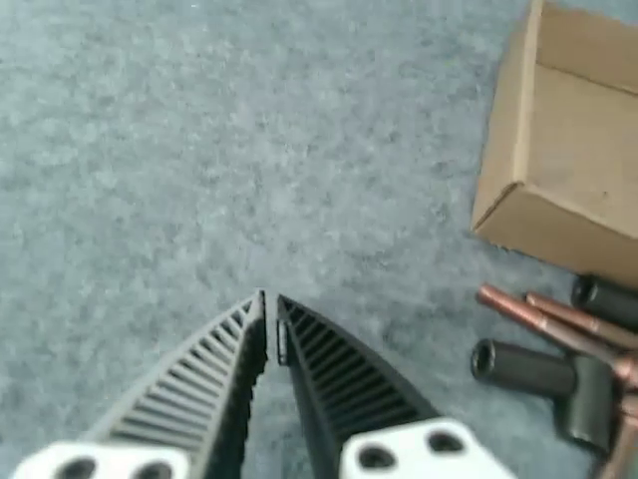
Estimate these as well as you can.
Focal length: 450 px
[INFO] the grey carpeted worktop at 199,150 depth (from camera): 0.21 m
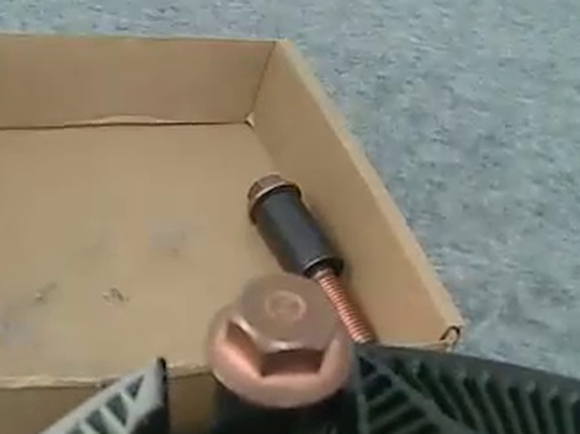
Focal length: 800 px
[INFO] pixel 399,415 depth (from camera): 0.11 m
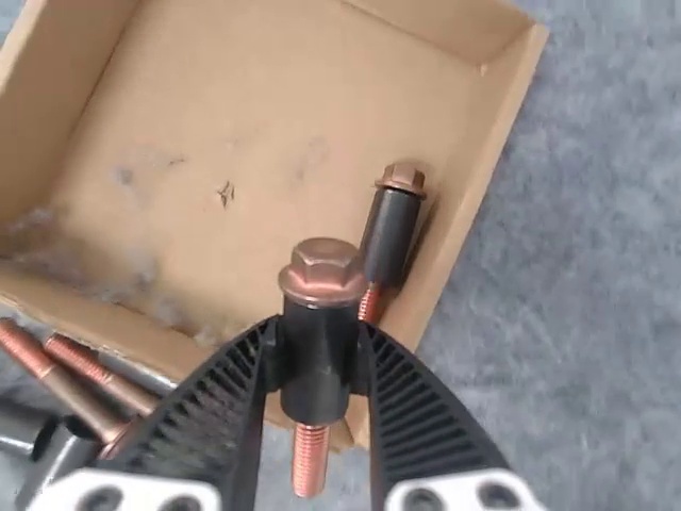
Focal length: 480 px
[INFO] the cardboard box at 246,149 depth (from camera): 0.20 m
